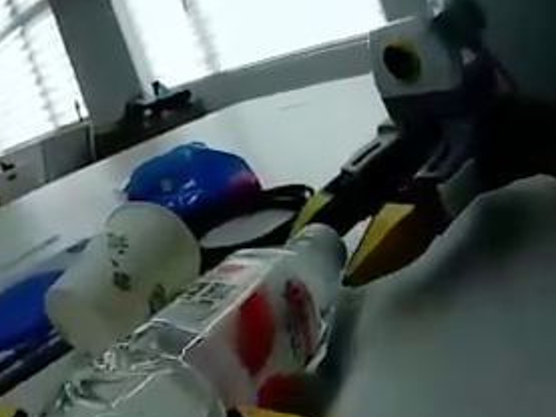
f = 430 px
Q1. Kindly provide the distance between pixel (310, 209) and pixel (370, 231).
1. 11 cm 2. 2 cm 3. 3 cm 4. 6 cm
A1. 4

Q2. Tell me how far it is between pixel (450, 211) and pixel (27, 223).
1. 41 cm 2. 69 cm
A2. 2

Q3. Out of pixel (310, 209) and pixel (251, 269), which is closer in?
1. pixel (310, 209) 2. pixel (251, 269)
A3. 2

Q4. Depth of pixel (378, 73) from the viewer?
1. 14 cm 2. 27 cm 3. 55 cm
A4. 2

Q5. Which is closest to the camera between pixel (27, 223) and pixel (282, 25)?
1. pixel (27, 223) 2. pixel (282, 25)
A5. 1

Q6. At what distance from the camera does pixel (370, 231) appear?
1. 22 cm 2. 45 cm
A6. 1

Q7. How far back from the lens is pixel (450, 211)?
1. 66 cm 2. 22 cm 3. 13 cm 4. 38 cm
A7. 2

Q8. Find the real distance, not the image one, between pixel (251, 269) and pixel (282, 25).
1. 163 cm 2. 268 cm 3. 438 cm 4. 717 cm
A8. 2

